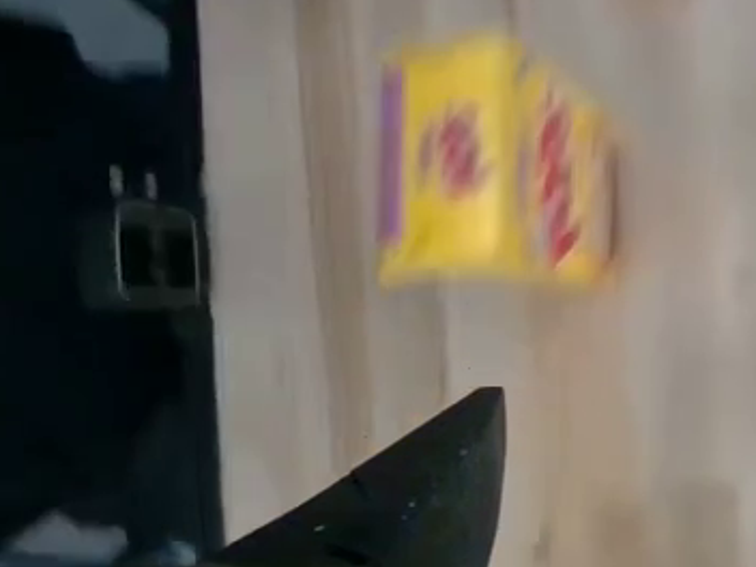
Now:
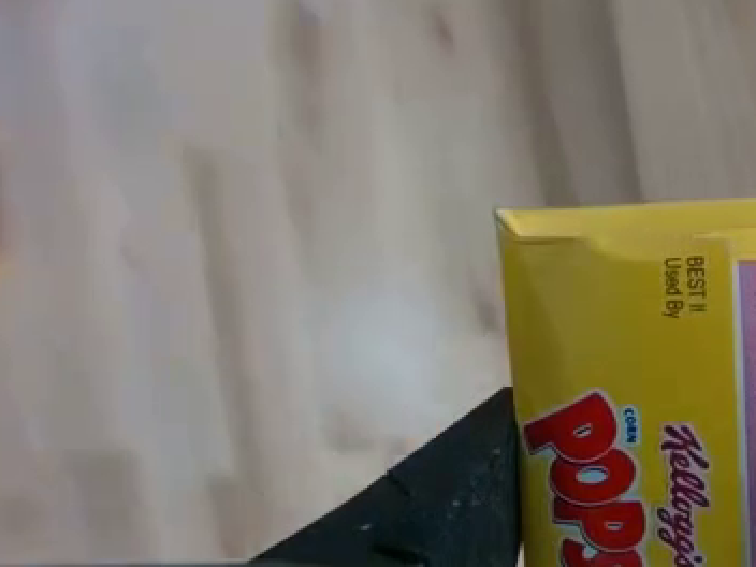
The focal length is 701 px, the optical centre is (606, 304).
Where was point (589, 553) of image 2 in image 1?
moved
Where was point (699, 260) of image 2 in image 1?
out of view
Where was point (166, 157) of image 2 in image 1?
out of view
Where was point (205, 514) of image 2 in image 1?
out of view
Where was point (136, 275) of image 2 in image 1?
[751, 302]
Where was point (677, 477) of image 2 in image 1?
out of view
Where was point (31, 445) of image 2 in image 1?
[636, 467]
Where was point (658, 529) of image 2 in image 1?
out of view
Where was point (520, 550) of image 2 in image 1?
on the gripper
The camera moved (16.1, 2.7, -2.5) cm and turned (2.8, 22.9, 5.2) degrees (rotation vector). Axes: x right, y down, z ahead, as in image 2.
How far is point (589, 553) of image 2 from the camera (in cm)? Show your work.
Match in image 1: it moved, so can't triangulate
Depth by eye ≈ 8.8 cm
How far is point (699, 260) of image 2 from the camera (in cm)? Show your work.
Match in image 1: out of view, so can't triangulate
Depth by eye ≈ 8.6 cm
